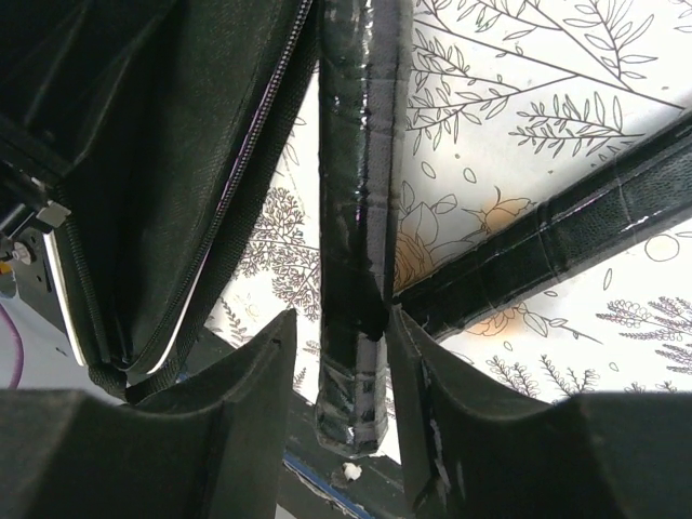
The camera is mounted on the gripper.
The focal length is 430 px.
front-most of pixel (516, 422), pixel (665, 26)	pixel (516, 422)
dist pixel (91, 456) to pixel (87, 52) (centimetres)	14.5
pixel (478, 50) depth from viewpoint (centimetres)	13.6
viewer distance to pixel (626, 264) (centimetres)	14.1
